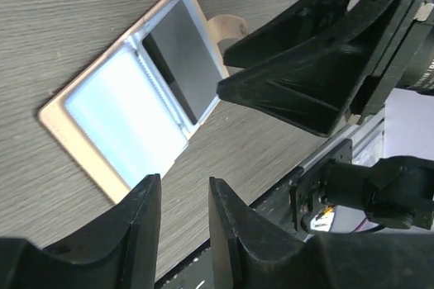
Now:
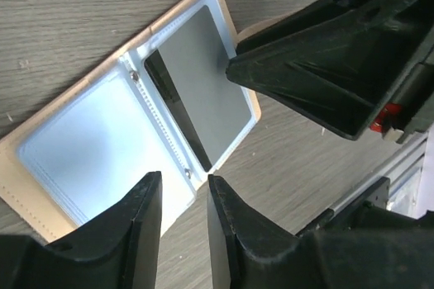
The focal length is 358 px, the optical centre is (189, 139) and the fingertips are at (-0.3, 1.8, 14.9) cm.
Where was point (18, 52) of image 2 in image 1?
[52, 47]
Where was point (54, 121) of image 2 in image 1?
[83, 88]
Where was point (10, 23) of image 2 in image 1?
[46, 28]
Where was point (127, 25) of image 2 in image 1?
[121, 23]
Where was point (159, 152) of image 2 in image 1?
[158, 111]
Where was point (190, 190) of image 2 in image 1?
[183, 137]
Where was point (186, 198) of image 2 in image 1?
[181, 144]
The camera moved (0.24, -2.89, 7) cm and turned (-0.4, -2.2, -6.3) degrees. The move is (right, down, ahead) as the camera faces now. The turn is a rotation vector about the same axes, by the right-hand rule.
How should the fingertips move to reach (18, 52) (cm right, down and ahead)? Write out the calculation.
Same point in image 1: (52, 47)
Lens distortion: small
Corrected for the turn = (52, 47) rotated by (0.4, 2.2, 6.3) degrees = (78, 32)
Shift in x = 78 - 18 = 60 px
Pixels from centre = 78 - 189 = -111 px
Depth = (focal length * move right - pixels from centre * move ahead) / shift = (358 * 0.24 - (-111) * 7) / 60 = (85.92 - (-777)) / 60 = 862.92 / 60 = 14.4 cm
Right of the camera = (x - centre x) * depth / focal length = (18 - 189) * 14.4 / 358 = -6.9 cm
Down from the camera = (y - centre y) * depth / focal length = (52 - 139) * 14.4 / 358 = -3.5 cm
From the fingertips = (right, down, depth) - fingertips = (-6.9, -3.5, 14.4) - (-0.3, 1.8, 14.9) = (-6.6, -5.3, -0.5) cm
Between the fingers? no
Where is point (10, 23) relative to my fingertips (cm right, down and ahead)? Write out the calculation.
Same point in image 1: (46, 28)
Lens distortion: small
Corrected for the turn = (46, 28) rotated by (0.4, 2.2, 6.3) degrees = (74, 13)
Shift in x = 74 - 10 = 64 px
Pixels from centre = 74 - 189 = -115 px
Depth = (focal length * move right - pixels from centre * move ahead) / shift = (358 * 0.24 - (-115) * 7) / 64 = (85.92 - (-805)) / 64 = 890.92 / 64 = 13.9 cm
Right of the camera = (x - centre x) * depth / focal length = (10 - 189) * 13.9 / 358 = -7.0 cm
Down from the camera = (y - centre y) * depth / focal length = (23 - 139) * 13.9 / 358 = -4.5 cm
From the fingertips = (right, down, depth) - fingertips = (-7.0, -4.5, 13.9) - (-0.3, 1.8, 14.9) = (-6.7, -6.3, -1.0) cm
Between the fingers? no
